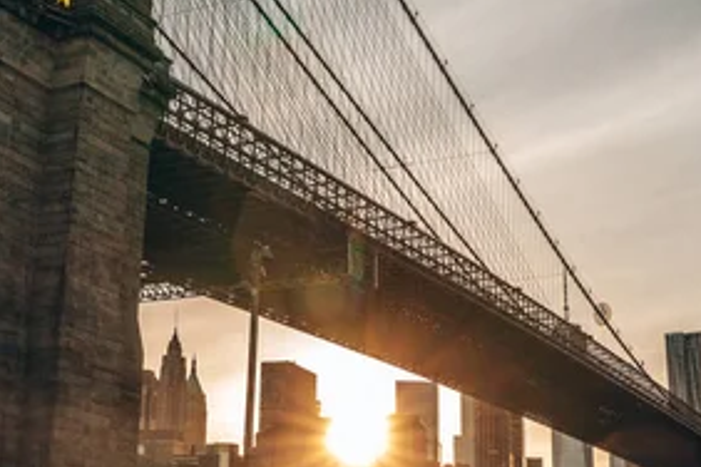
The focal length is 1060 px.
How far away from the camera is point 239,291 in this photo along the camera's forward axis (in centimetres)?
5115

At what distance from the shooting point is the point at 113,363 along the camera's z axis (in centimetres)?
2686

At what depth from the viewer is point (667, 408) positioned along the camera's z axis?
2876 inches

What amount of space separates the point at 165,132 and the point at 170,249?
43.5 ft

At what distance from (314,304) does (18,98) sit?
92.1 feet

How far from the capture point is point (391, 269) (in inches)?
1913

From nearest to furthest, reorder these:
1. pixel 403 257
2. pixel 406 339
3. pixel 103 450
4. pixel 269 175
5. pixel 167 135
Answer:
pixel 103 450
pixel 167 135
pixel 269 175
pixel 403 257
pixel 406 339

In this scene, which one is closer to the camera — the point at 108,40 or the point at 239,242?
the point at 108,40

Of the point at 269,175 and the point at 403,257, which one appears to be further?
the point at 403,257

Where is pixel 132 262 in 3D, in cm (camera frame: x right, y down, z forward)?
(-588, 77, 2839)

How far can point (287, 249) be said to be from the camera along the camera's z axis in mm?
44389

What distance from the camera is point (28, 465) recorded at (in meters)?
24.6

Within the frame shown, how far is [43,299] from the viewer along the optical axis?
2589 cm

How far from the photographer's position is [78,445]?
25252 millimetres

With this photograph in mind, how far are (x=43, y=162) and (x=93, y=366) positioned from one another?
5.48 meters

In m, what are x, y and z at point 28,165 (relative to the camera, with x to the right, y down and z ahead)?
(-8.27, -1.76, 26.80)

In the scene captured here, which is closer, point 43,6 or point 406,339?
point 43,6

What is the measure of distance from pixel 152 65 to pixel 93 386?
9.35 meters

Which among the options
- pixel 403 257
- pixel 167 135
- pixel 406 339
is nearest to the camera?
pixel 167 135

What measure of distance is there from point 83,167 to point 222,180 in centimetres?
963

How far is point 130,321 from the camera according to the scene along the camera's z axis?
90.8 feet

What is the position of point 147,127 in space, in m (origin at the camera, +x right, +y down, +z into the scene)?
(-5.73, -2.99, 29.58)

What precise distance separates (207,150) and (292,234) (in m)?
8.36
